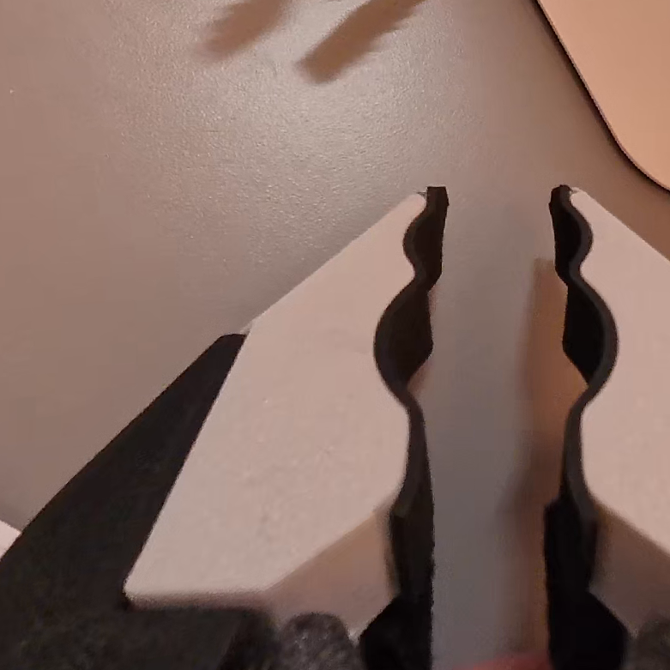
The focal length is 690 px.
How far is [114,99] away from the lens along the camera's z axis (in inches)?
6.37

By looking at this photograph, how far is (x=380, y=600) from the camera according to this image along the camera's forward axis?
0.263 feet

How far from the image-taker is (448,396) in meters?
0.151

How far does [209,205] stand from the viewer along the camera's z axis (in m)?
0.158

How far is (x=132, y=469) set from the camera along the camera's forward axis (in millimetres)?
83

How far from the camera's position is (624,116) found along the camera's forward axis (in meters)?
0.161

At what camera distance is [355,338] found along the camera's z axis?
0.094 m
